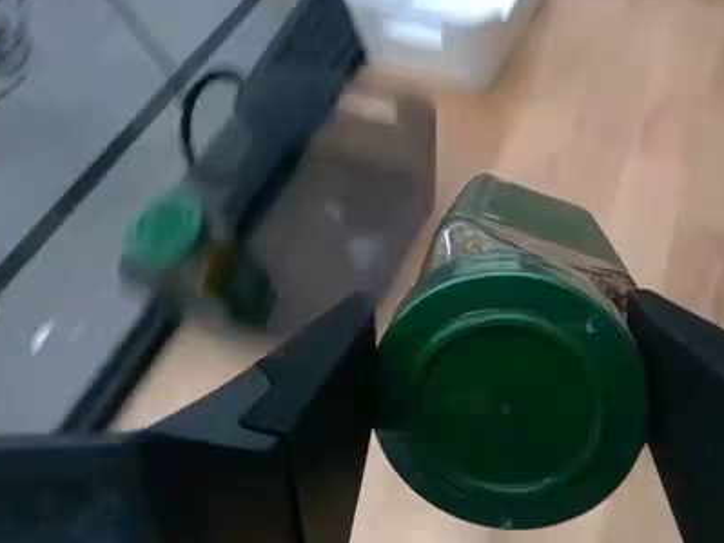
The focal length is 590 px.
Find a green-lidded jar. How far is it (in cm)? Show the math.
Pixel: (510, 429)
Opposite edges: (402, 303), (645, 426)
Size in the image = sqrt((645 - 402)^2 + (426 - 303)^2) = 272 px
Physical size ≈ 4.1 cm
Depth = focal length * physical size / size in the image = 590 * 4.1 / 272 = 8.9 cm
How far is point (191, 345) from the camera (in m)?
0.40
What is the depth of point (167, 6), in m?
2.05
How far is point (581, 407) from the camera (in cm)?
8.7
